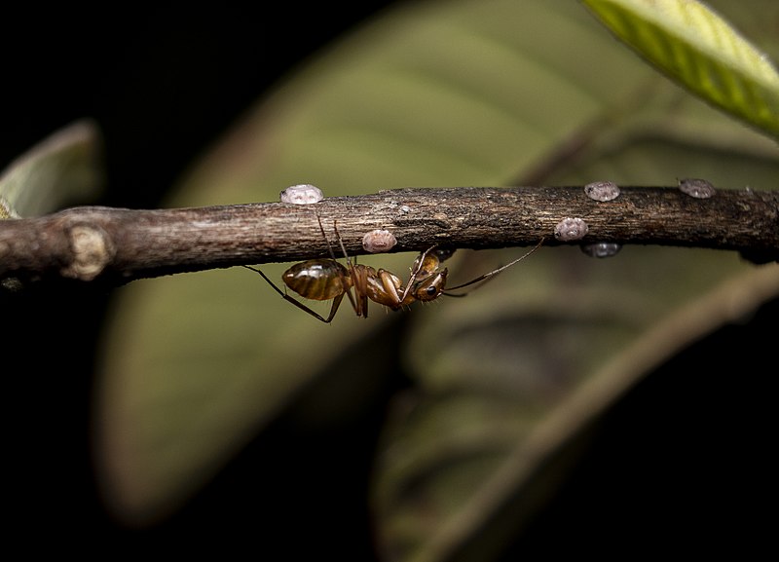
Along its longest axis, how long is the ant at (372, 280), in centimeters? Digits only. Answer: 1.3
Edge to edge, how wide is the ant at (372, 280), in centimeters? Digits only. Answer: 0.4
